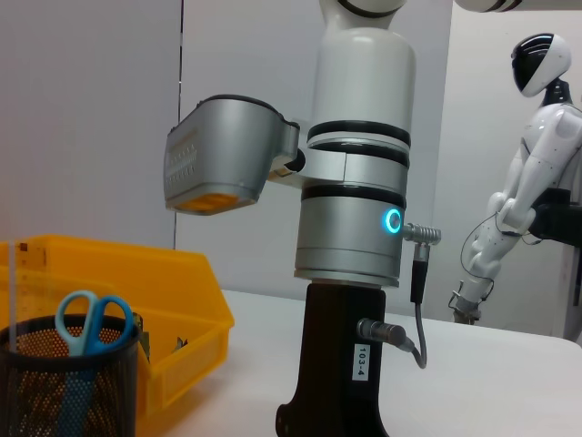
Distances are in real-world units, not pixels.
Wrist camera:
Please give distance of pixel (200, 351) from pixel (19, 48). Round it.
Approx. 0.4 m
Tell me if pixel (19, 48) is farther away than pixel (529, 158).
No
Depth of pixel (461, 158) from the viewer? Round it.
Approx. 2.4 m
hey which is further back, pixel (487, 306) or pixel (200, 351)
Pixel (487, 306)
Give me the depth of pixel (258, 50). Round it.
Approx. 0.8 m
Please tell me the depth of pixel (536, 213) as seen from the camera. Round it.
Approx. 1.9 m
